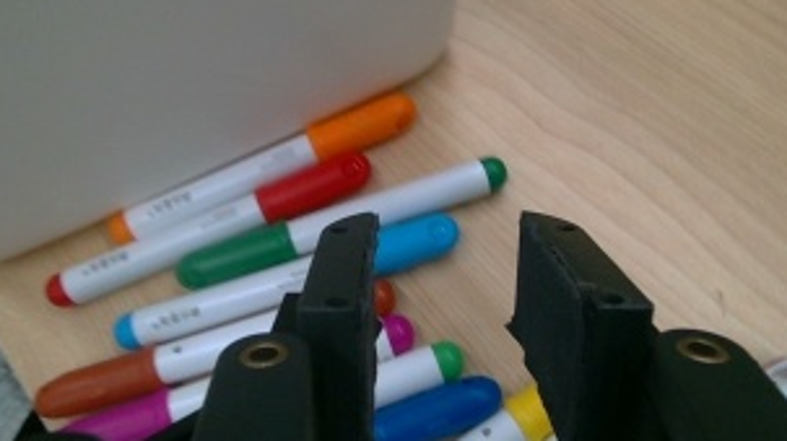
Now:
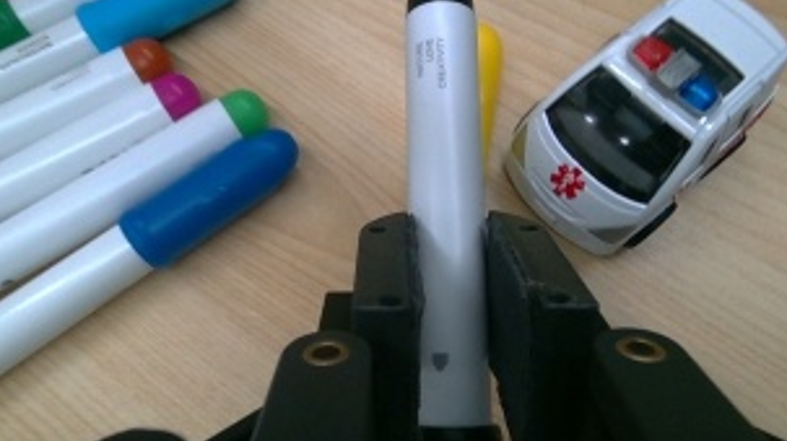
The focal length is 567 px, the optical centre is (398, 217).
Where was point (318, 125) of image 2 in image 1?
[495, 369]
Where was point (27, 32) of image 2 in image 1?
[296, 253]
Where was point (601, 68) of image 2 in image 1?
hidden
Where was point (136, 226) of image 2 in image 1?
hidden
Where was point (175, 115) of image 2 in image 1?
[396, 351]
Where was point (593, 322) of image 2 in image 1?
on the gripper
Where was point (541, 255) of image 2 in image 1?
on the gripper
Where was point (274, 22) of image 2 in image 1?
[472, 270]
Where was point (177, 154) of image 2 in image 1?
[395, 384]
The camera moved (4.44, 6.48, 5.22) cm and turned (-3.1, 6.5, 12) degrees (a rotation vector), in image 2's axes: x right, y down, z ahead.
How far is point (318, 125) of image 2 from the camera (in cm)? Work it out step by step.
In image 1: (495, 369)
Lens distortion: small
Without the rotation = (495, 369) rotated by (3.1, -6.5, -12) degrees = (455, 319)
Parallax in y = 319 - 125 = 194 px
Pixels from centre = 319 - 217 = 102 px
Depth = (focal length · move down - pixels from centre · move ahead) / parallax = (567 · 6.48 - 102 · 5.22) / 194 = (3674.16 - 532.44) / 194 = 3141.72 / 194 = 16.2 cm
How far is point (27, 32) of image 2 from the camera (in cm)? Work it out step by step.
In image 1: (296, 253)
Lens distortion: small
Without the rotation = (296, 253) rotated by (3.1, -6.5, -12) degrees = (236, 251)
Parallax in y = 251 - 32 = 219 px
Pixels from centre = 251 - 217 = 34 px
Depth = (focal length · move down - pixels from centre · move ahead) / parallax = (567 · 6.48 - 34 · 5.22) / 219 = (3674.16 - 177.48) / 219 = 3496.68 / 219 = 16.0 cm
